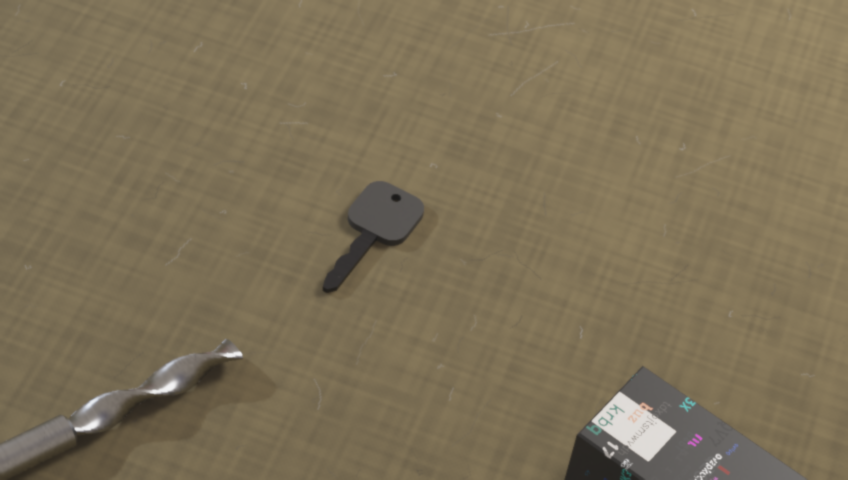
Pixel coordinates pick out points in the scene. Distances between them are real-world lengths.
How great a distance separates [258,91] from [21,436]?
191 mm

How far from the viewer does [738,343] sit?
75.6 cm

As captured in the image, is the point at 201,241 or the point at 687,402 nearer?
the point at 687,402

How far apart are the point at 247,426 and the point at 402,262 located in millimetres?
94

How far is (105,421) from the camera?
700 mm

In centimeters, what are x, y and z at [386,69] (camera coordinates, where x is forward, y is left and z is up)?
(82.7, 1.5, 6.9)

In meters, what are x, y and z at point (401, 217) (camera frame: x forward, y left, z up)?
(0.774, 0.009, 0.009)

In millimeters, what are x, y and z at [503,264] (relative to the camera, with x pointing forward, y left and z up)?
(769, -30, -9)

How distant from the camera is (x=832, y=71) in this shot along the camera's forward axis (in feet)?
2.790

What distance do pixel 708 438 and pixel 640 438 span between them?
0.075 ft

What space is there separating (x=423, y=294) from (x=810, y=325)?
0.146 meters

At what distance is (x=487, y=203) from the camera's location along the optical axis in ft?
2.581

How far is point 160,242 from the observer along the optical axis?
0.760m

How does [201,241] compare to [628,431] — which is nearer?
[628,431]

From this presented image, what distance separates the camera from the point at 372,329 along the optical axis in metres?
0.744

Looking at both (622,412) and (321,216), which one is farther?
(321,216)

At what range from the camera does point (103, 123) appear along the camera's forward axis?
79.4cm

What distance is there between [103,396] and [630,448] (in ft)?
0.597

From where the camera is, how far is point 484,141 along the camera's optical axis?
80.7 cm

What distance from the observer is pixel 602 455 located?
0.668 meters

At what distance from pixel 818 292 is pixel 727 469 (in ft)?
0.430
